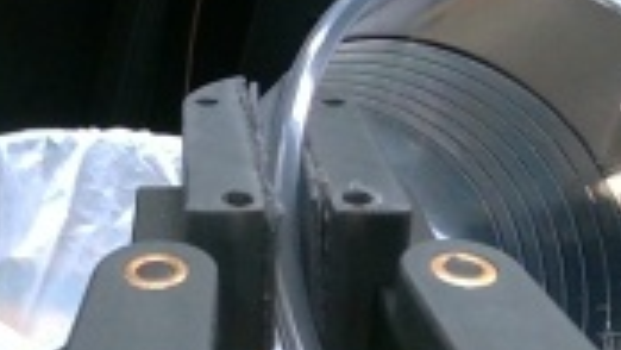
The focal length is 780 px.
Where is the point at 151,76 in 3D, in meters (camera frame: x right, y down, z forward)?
(-0.348, -0.213, 1.656)

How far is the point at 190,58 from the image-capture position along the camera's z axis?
1.631 metres

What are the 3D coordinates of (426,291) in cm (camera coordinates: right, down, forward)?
(1.0, 1.0, 7.1)

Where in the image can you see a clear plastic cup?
[551,198]

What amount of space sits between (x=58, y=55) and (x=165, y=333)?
161.4 cm

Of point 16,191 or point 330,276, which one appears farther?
point 16,191

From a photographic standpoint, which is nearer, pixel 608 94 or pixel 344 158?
pixel 344 158

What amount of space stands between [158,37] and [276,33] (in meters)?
0.318

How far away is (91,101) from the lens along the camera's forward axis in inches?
66.21

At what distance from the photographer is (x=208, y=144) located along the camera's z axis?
0.093 metres

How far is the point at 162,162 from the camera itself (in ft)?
1.242

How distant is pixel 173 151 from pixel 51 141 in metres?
0.065

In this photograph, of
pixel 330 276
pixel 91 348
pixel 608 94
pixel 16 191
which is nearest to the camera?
pixel 91 348

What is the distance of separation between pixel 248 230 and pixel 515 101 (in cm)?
11.5

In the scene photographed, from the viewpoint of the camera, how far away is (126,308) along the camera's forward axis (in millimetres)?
65

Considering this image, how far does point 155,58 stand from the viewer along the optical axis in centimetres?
164.4

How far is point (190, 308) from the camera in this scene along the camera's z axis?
0.216 feet

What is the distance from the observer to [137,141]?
0.371 m
